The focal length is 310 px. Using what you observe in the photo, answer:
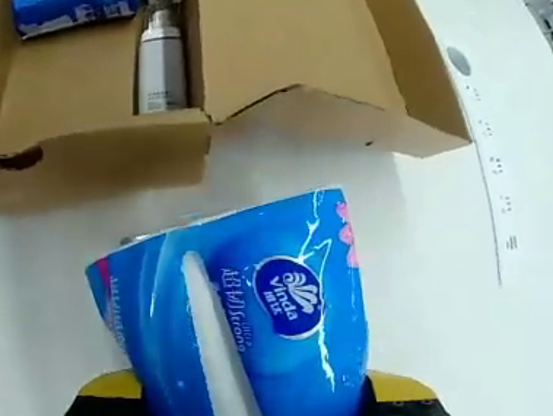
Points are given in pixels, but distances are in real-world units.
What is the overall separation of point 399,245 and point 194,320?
179mm

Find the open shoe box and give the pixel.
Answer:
(254, 10)

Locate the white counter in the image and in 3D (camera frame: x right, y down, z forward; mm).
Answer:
[21, 302], at (-158, 56, 135)

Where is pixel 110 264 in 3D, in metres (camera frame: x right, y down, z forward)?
(-0.049, 0.016, 0.081)

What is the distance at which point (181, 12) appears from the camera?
0.565 feet

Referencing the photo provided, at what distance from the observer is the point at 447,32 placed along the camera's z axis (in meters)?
0.294

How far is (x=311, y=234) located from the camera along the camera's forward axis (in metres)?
0.079

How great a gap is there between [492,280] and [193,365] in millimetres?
292

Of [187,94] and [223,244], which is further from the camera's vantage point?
[187,94]

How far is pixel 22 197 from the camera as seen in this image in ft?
0.393

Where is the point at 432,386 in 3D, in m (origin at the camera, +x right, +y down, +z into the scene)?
(0.137, 0.146, 0.205)

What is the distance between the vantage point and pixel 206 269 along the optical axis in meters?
0.077

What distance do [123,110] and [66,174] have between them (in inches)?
3.18

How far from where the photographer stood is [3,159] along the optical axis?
80mm

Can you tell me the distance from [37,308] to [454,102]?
0.960ft

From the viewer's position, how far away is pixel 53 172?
0.103 metres

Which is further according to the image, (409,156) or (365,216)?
(409,156)

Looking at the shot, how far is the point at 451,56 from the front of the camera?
0.931 ft

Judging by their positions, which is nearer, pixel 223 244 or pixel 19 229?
pixel 223 244

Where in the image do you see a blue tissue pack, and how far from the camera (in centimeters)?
(247, 368), 7.2 centimeters
